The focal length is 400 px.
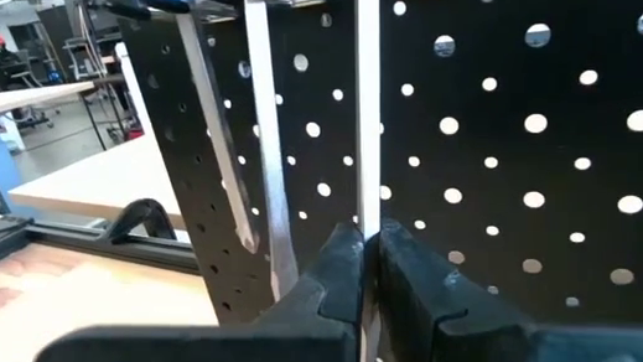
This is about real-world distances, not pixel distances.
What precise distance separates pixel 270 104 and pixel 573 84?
0.275 feet

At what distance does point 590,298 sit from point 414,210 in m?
0.064

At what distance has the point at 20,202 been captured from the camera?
0.692 metres

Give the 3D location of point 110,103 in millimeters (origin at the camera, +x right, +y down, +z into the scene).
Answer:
(-1682, -620, 3209)

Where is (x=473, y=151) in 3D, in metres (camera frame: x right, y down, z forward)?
(0.050, -0.009, 0.129)

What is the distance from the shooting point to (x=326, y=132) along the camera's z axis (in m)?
0.150

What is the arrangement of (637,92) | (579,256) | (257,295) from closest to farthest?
(637,92) < (579,256) < (257,295)

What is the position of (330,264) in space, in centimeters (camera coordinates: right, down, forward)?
(0.2, 1.6, 7.8)

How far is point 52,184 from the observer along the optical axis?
2.318ft

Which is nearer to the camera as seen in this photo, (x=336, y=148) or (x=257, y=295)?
(x=336, y=148)

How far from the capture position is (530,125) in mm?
118

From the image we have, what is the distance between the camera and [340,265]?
0.252 feet

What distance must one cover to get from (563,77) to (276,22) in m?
0.093

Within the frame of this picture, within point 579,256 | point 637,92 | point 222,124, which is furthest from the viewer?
point 222,124

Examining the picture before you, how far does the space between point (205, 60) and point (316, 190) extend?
0.064m

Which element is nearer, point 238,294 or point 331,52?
point 331,52

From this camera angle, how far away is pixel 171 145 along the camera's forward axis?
191mm

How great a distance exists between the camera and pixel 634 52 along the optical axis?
0.327ft

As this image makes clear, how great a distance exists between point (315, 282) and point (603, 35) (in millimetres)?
98

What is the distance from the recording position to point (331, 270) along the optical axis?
75 mm

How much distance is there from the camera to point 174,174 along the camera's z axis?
0.655 ft

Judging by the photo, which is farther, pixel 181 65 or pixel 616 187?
pixel 181 65

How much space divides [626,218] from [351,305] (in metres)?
0.101
